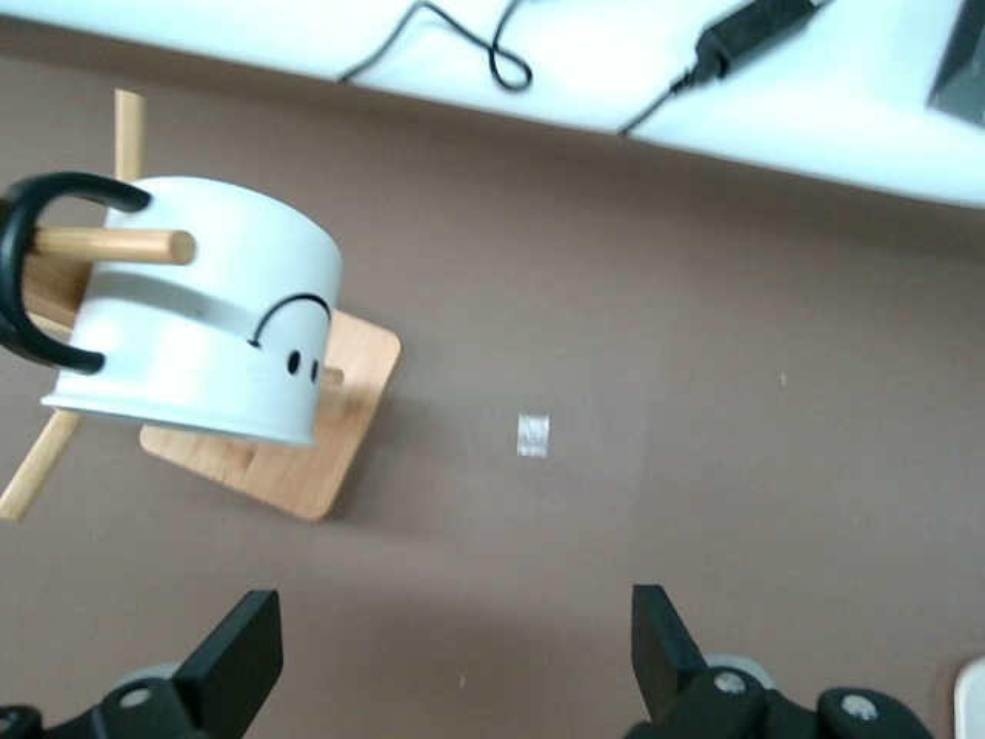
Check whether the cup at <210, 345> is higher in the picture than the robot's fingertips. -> yes
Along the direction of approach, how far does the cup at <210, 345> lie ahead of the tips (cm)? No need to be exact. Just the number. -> 4
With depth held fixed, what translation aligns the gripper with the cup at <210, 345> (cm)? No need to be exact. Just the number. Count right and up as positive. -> [-9, 7]
